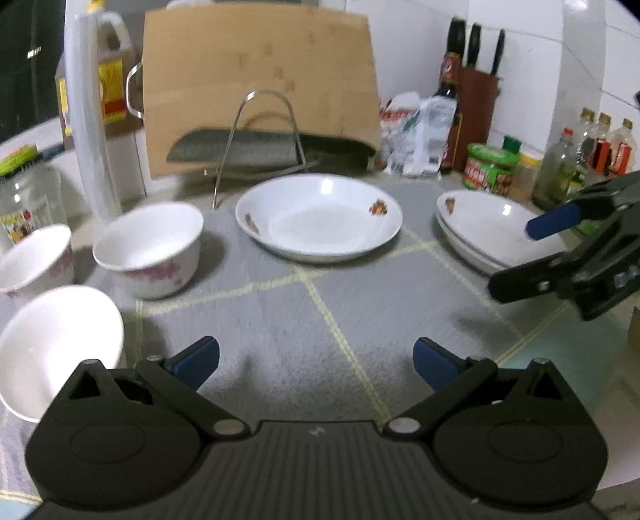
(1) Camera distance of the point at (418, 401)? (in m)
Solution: about 0.17m
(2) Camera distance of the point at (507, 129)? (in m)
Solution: about 0.49m
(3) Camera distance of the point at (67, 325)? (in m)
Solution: about 0.16m
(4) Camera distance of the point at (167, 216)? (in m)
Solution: about 0.27m
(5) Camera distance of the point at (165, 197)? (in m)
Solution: about 0.41m
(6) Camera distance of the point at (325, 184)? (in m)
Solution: about 0.38m
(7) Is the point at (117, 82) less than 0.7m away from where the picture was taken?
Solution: yep
